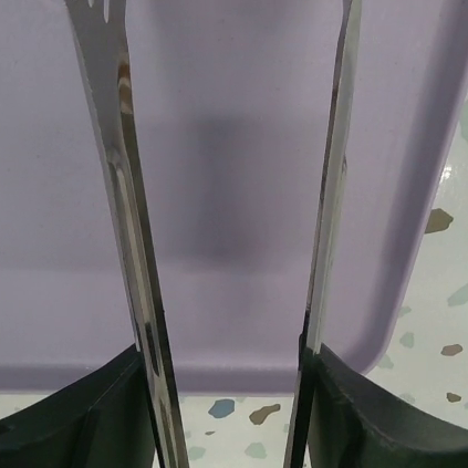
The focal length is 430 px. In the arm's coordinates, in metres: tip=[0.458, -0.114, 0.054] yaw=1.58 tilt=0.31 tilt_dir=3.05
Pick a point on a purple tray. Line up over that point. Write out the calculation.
Purple tray: at (11, 298)
Going straight down, the gripper lands at: (232, 286)
Gap right in the picture: about -0.090 m
Gap up in the picture: about -0.003 m
Picture right, in the arm's axes = (cos(yaw), sin(yaw)) = (cos(1.58), sin(1.58)) = (-0.009, 1.000)
Picture up, in the arm's axes = (-sin(yaw), cos(yaw)) = (-1.000, -0.009)
Move = gap right * picture right + gap up * picture up = -0.090 * (-0.009, 1.000) + (-0.003) * (-1.000, -0.009) = (0.004, -0.090) m
New position = tip + move = (0.458, -0.114) + (0.004, -0.090) = (0.462, -0.204) m
Length of the move = sqrt(0.004^2 + (-0.090)^2) = 0.090 m
Lined up already (within 0.02 m)? 0.090 >= 0.02, so no
